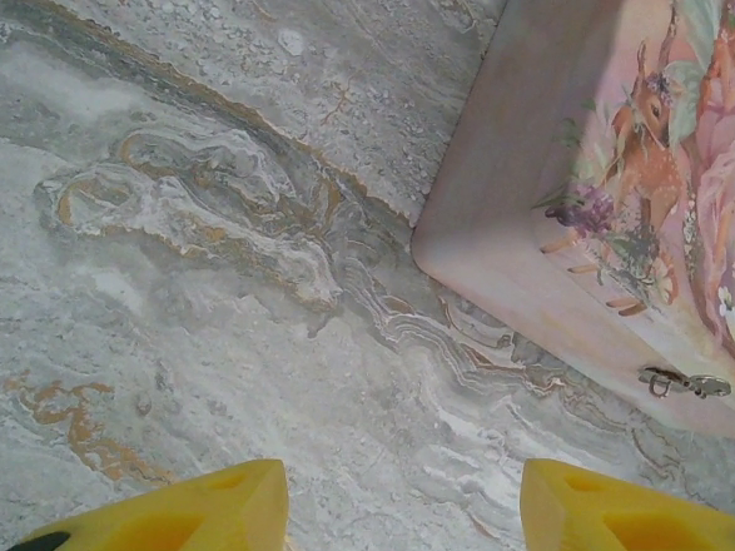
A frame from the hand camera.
Taken left-right from the claw, the small metal latch near (686, 381) is located 12.2 cm to the right.
The gripper's remaining advance to be level with the small metal latch near (686, 381) is 10.7 cm.
